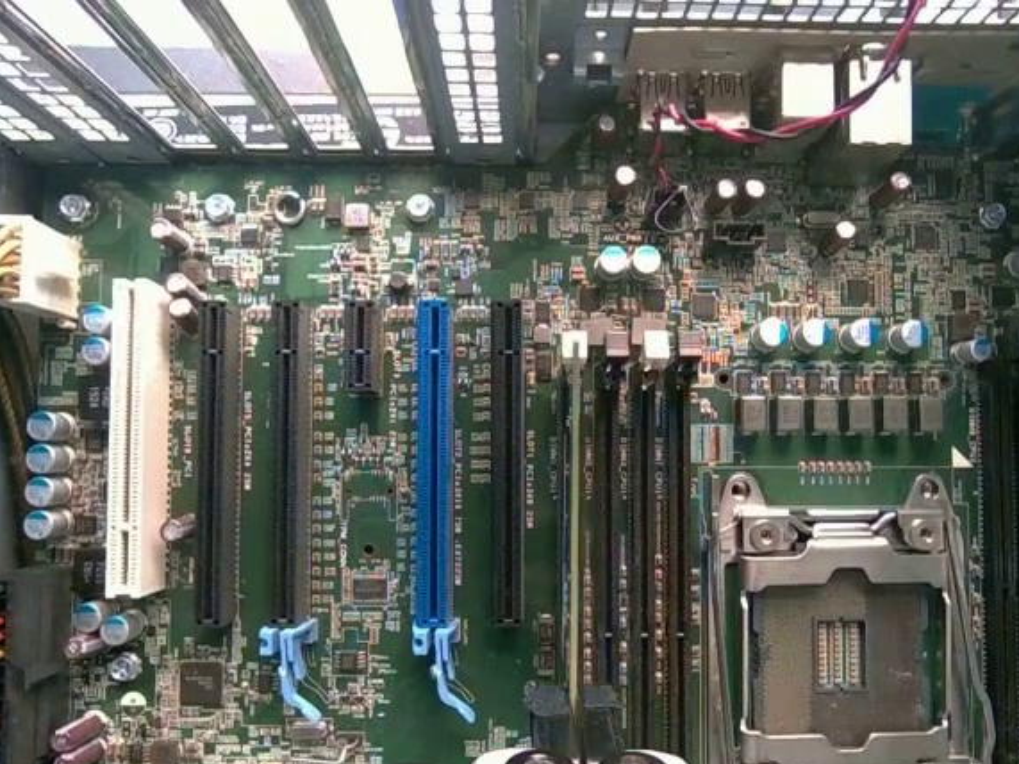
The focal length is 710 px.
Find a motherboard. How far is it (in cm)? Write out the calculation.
Location: (411, 468)
Endpoints: (32, 504), (980, 498)
Size in the image = sqrt((980 - 32)^2 + (504 - 498)^2) = 948 px
Real size ≈ 27.0 cm
Distance = focal length * real size / size in the image = 710 * 27.0 / 948 = 20.2 cm
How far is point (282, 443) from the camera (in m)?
0.197
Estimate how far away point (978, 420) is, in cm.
20.7
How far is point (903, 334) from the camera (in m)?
0.200
